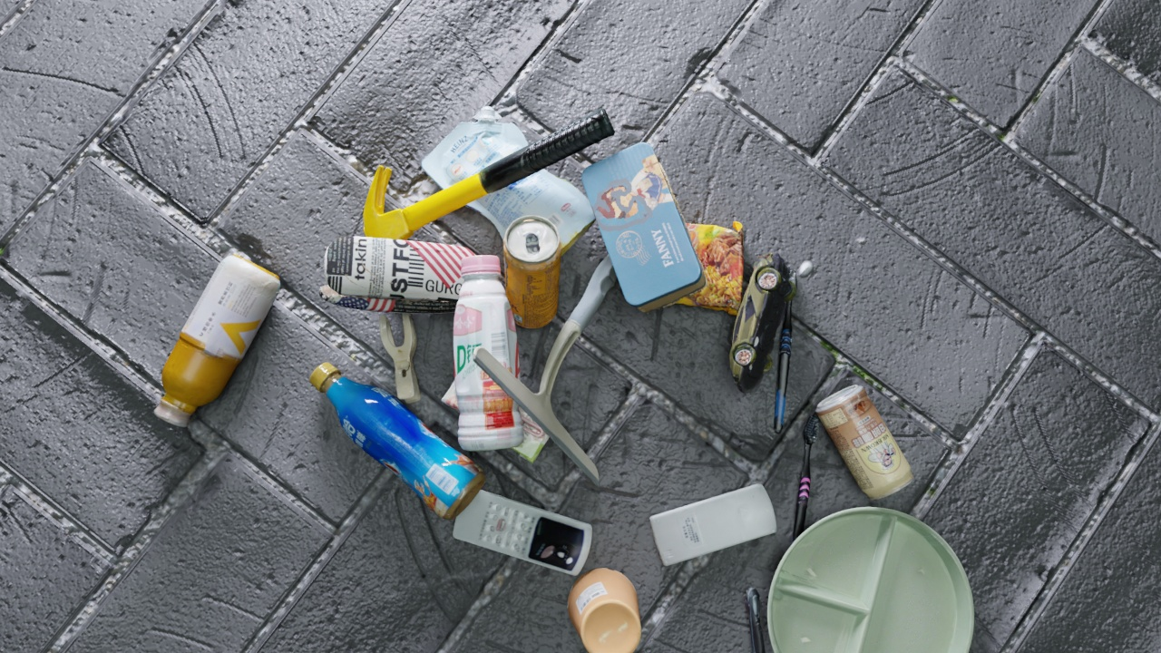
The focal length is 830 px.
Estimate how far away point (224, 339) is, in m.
0.862
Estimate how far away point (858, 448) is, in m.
0.887
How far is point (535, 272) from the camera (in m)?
0.847
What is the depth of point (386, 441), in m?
0.859
